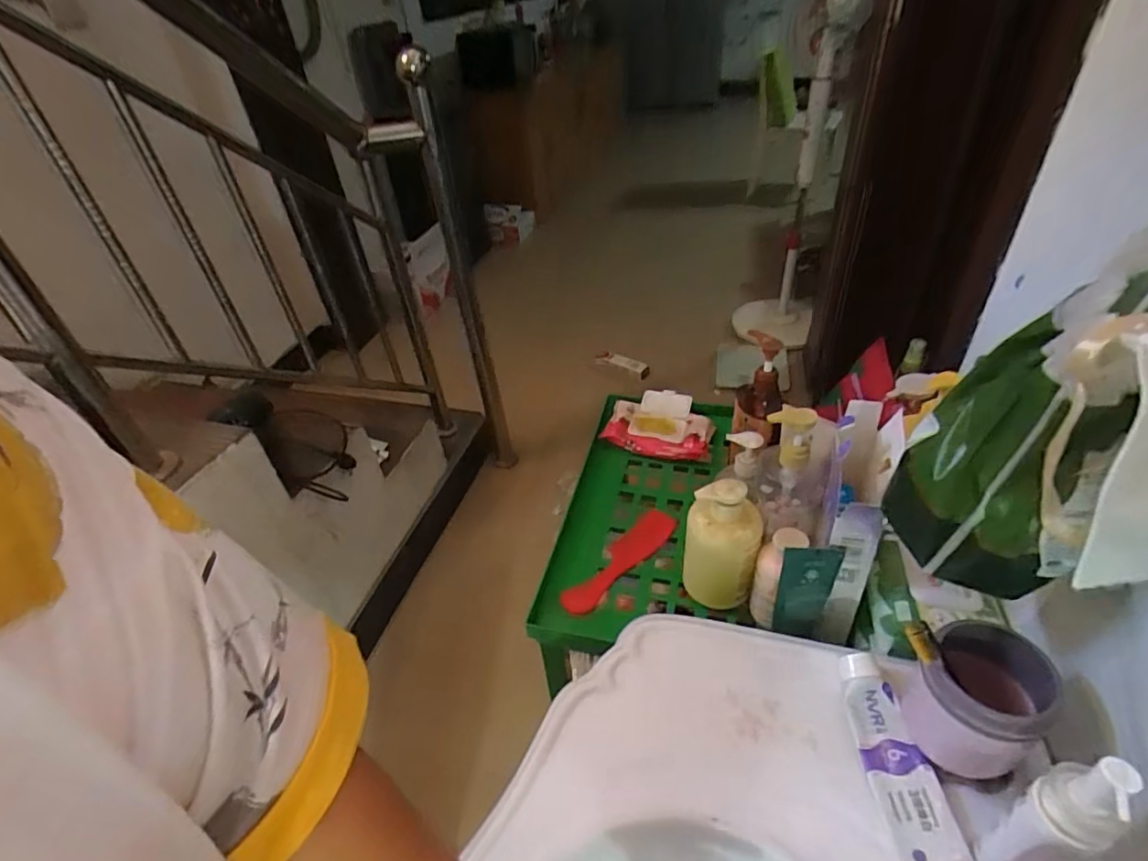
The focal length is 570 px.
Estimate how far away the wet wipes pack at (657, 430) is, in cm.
100.5
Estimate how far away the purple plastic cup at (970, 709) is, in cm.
45.1
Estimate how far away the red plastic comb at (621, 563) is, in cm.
81.0
